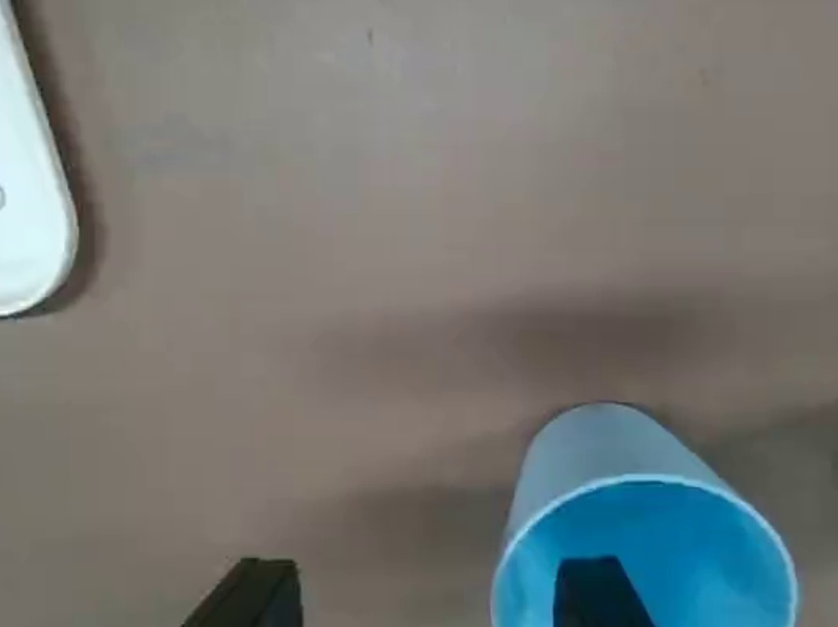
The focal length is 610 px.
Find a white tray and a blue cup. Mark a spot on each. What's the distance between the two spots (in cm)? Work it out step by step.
White tray: at (21, 231), depth ≈ 21.7 cm
Blue cup: at (689, 580), depth ≈ 19.2 cm
Difference across the image ≈ 25.9 cm
Depth difference = 21.7 - 19.2 = 2.5 cm
Distance = √(difference across the image² + depth difference²) = √(25.9² + 2.5²) = 26.0 cm
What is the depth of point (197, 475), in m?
0.24
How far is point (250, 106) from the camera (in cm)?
20.2
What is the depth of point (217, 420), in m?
0.24
